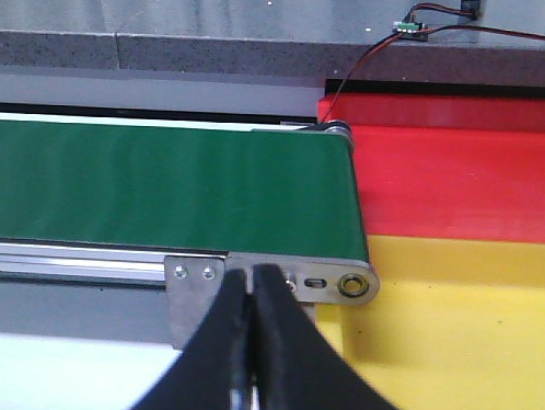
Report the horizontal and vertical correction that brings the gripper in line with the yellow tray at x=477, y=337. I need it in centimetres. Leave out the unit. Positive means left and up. -13.4, -14.1
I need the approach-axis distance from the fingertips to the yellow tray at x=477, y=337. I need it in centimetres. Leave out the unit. 17.1
